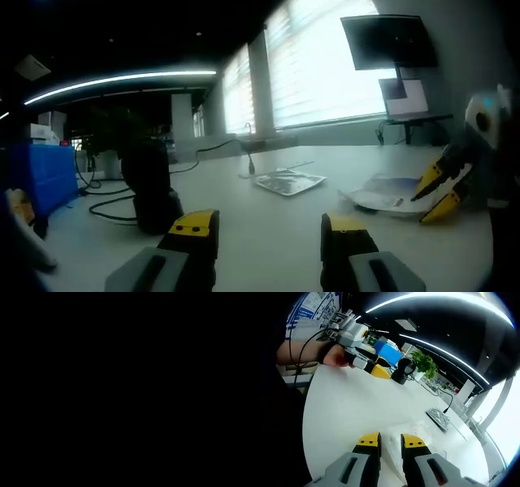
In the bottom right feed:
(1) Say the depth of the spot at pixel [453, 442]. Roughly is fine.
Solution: 22 centimetres
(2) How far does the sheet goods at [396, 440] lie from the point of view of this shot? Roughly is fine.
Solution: 12 centimetres
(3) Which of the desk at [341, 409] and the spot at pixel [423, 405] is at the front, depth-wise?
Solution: the desk at [341, 409]
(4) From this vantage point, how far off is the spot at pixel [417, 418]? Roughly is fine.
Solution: 24 centimetres
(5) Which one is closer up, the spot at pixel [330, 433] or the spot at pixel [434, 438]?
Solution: the spot at pixel [330, 433]
